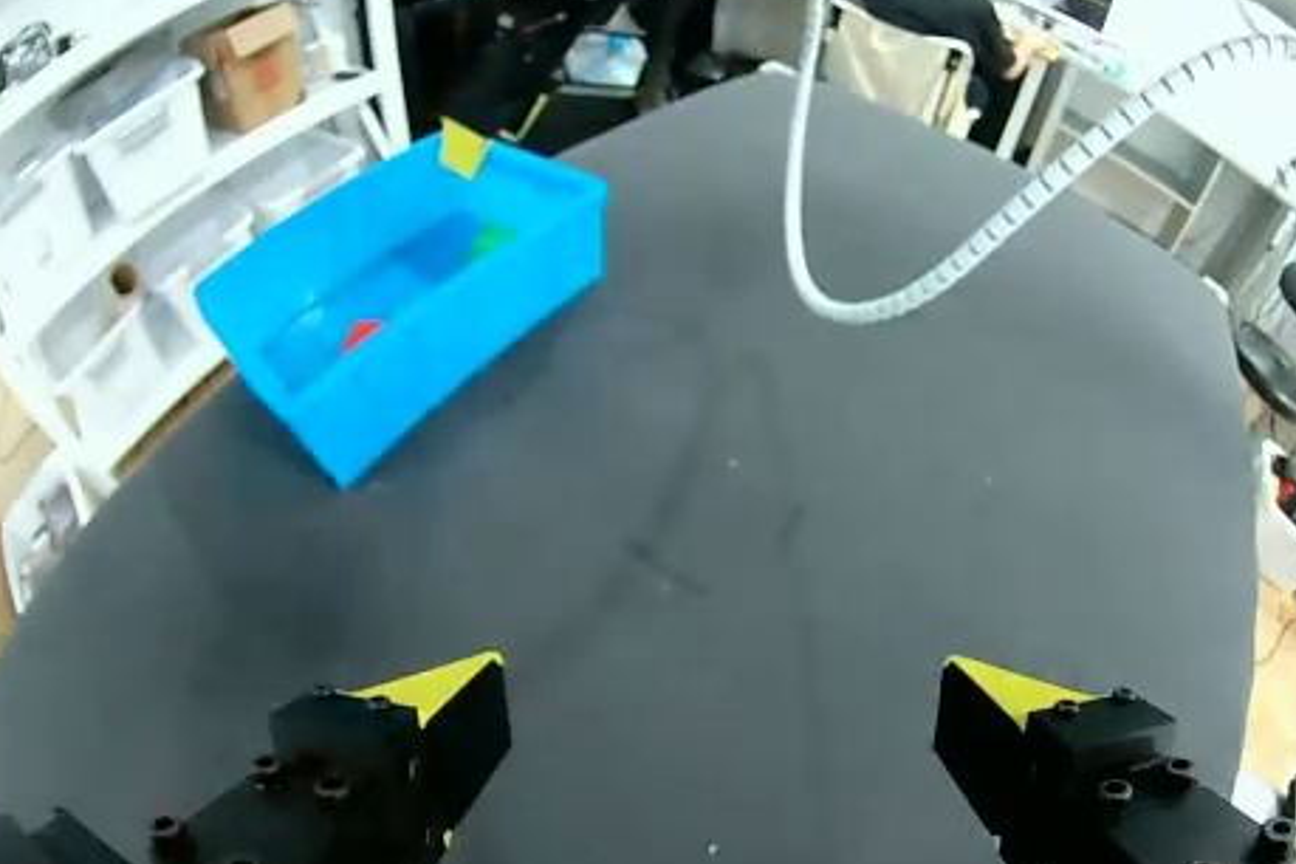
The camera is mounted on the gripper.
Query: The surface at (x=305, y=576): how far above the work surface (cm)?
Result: 0.0 centimeters
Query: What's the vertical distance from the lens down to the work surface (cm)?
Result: 25.2 centimeters
